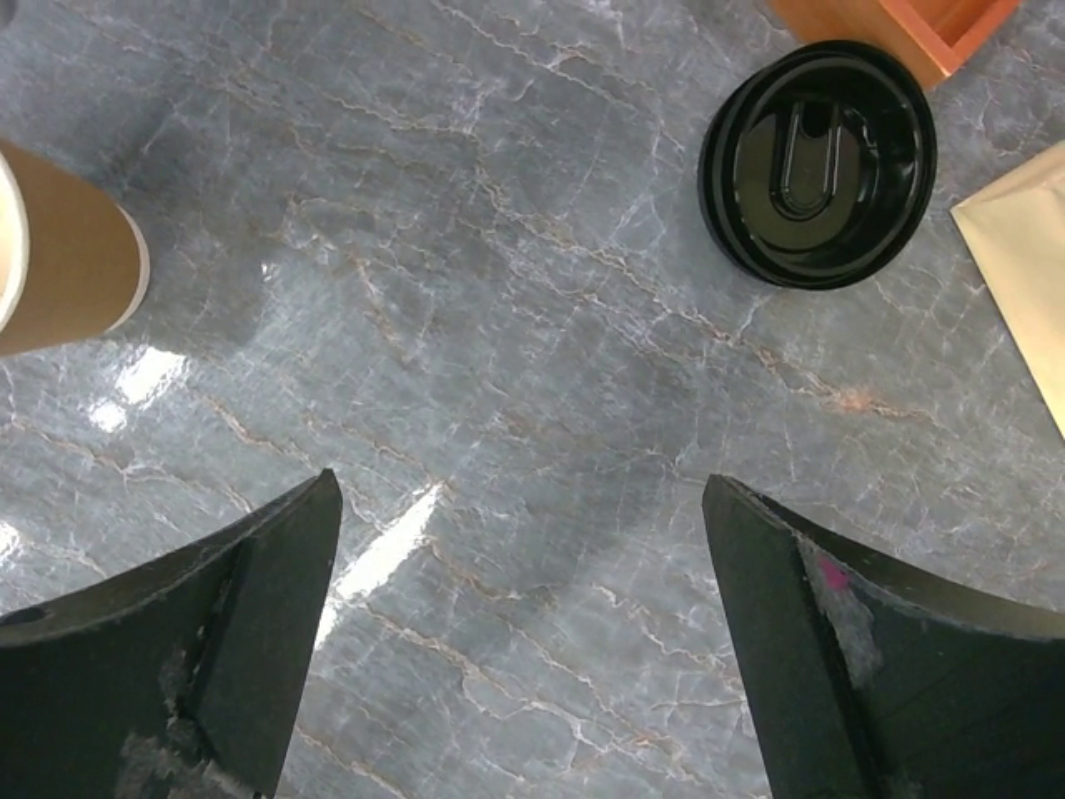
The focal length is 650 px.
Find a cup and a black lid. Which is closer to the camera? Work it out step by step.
Cup: at (75, 267), depth ~ 21.3 cm
Black lid: at (819, 150), depth ~ 25.8 cm
Comparison: 21.3 < 25.8
Closer to the camera: cup
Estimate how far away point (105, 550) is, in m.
0.29
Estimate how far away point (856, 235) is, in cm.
26.4
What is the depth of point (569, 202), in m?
0.28
